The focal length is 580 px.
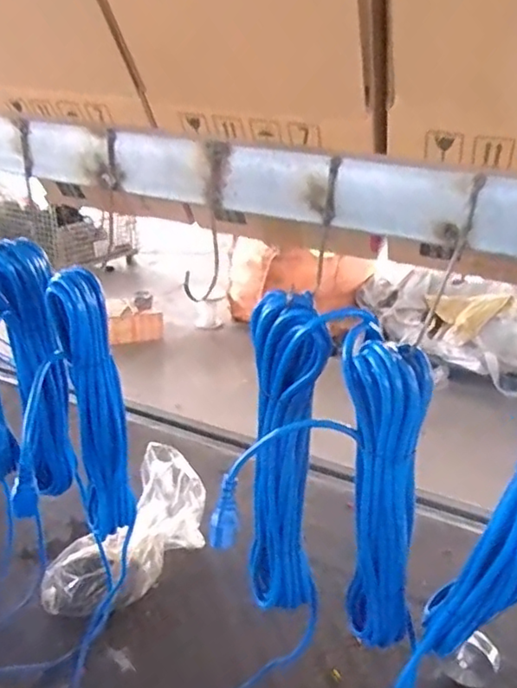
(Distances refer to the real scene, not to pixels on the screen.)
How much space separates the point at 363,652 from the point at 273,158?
2.584ft

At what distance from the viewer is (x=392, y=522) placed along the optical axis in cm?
50.0

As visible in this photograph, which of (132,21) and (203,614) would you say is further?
(203,614)

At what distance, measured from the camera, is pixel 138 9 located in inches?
19.28

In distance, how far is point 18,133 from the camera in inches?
24.76

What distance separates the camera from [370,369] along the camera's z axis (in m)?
0.451

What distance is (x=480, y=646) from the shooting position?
859 mm

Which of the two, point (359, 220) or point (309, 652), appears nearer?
point (359, 220)

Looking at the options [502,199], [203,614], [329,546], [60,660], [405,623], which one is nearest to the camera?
[502,199]

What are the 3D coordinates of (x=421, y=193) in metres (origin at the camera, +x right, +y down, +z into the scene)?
(0.123, -0.109, 0.462)

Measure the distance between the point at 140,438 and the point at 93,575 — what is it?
618mm

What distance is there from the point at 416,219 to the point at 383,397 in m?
0.140

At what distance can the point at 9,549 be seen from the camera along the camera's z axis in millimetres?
1092

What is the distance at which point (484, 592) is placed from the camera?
47.5 centimetres

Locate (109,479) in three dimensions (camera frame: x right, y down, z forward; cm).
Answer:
(-18.4, 17.2, 70.5)

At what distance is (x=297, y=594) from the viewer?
585 mm

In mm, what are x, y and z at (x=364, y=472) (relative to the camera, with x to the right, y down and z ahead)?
(90, 111, 484)

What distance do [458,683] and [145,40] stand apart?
0.931 metres

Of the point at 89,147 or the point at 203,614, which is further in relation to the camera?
the point at 203,614

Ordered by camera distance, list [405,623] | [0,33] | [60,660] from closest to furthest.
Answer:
1. [405,623]
2. [0,33]
3. [60,660]

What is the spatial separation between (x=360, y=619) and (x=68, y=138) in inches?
22.20

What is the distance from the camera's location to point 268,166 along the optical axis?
51.5 centimetres
